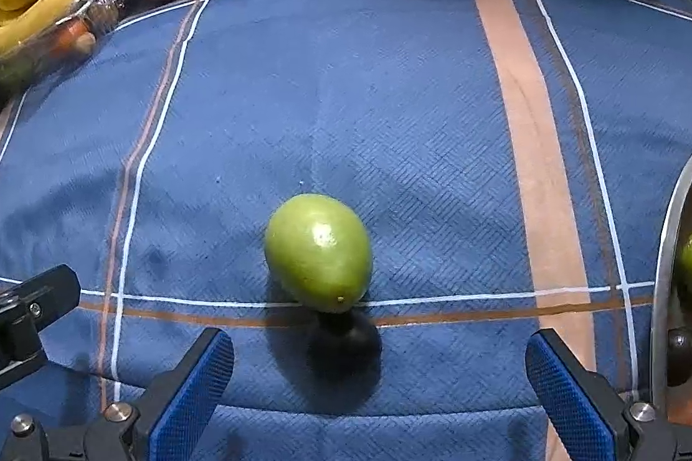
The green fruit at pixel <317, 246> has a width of 3.6cm.
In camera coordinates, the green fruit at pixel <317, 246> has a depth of 11.8cm.
